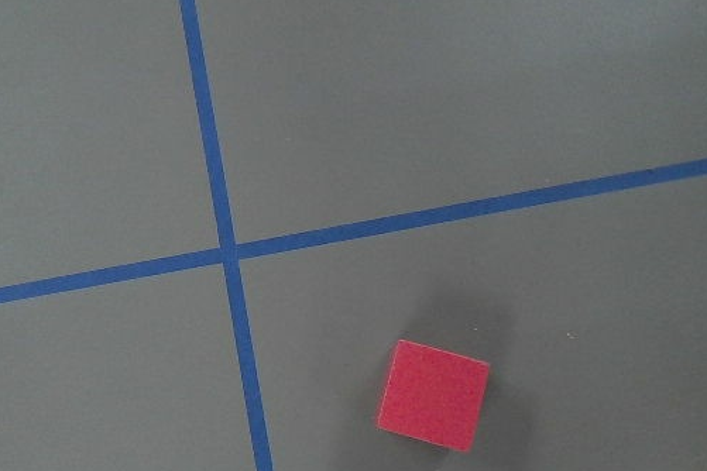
To grasp the red block, what opening width is needed, in centimetres? No need to be exact. Leave out the unit. 5
What's the distance from my viewpoint to the red block, in centimetres? No need to be exact. Leave out the unit. 35
